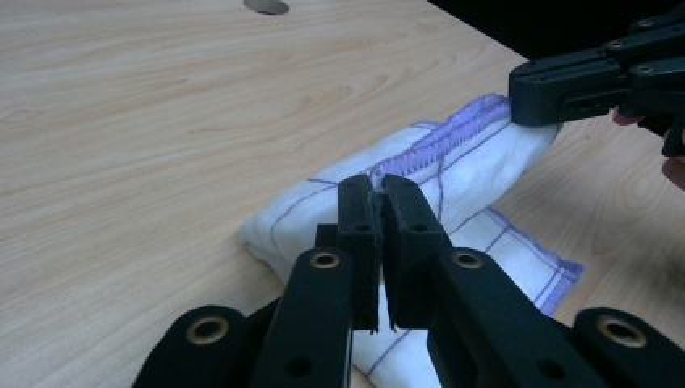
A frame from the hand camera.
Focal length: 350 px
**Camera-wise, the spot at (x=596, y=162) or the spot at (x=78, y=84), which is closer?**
The spot at (x=78, y=84).

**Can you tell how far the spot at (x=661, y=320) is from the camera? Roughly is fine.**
8 inches.

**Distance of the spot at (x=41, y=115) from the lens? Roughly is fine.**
8 inches.

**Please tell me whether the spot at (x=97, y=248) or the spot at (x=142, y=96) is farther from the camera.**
The spot at (x=142, y=96).

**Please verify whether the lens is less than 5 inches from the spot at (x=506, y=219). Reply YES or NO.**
NO.

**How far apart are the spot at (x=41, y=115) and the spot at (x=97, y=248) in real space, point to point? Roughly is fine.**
4 inches.

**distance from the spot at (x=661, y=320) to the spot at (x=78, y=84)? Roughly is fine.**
16 inches.

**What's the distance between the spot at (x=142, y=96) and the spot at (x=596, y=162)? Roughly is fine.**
15 inches.

